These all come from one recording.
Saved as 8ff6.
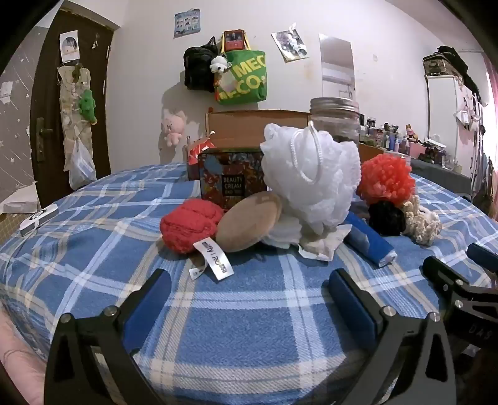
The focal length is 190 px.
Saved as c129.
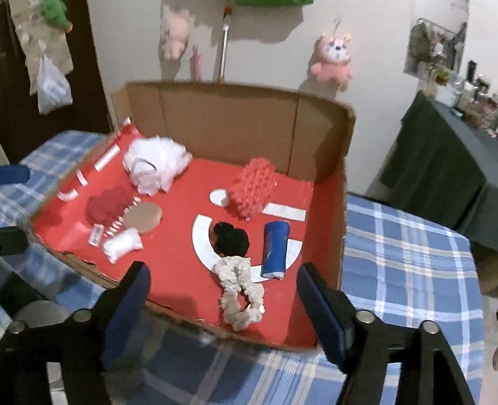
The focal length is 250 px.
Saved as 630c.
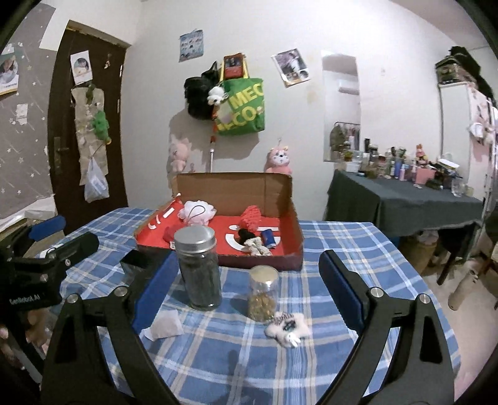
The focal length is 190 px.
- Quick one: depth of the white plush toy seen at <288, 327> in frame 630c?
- 8.5 inches
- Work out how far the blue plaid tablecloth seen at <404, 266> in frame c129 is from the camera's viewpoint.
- 10.9 inches
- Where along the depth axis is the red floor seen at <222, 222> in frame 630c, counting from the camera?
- 22.3 inches
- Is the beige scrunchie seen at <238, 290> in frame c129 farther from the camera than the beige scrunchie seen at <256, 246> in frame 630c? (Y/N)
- N
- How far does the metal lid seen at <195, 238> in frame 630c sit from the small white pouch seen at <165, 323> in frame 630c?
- 5.5 inches
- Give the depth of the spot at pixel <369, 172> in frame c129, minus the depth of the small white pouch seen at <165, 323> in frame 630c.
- 40.5 inches
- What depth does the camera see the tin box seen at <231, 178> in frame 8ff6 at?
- 7.3 inches
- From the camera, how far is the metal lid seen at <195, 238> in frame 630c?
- 9.2 inches
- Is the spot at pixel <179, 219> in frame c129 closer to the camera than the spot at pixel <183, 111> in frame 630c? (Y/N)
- Y
